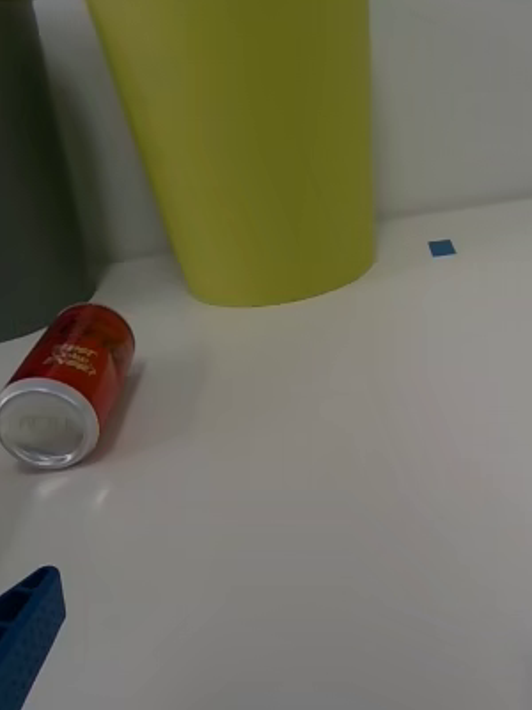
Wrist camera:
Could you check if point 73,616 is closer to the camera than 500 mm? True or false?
true
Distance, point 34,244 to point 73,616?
My estimate is 343 mm.
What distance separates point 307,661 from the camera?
Approximately 227 mm.
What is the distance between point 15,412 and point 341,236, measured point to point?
Somewhere around 266 mm.
